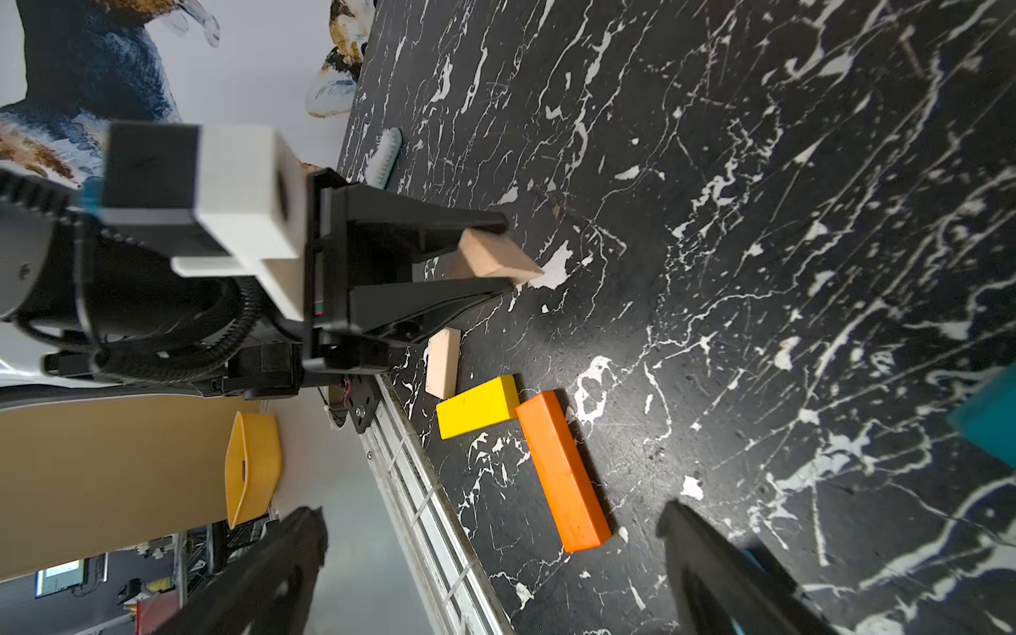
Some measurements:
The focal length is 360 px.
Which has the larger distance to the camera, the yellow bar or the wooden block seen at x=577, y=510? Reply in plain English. Between the yellow bar and the wooden block seen at x=577, y=510, the more distant from the lens is the yellow bar.
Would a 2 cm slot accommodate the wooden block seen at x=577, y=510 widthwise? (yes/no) no
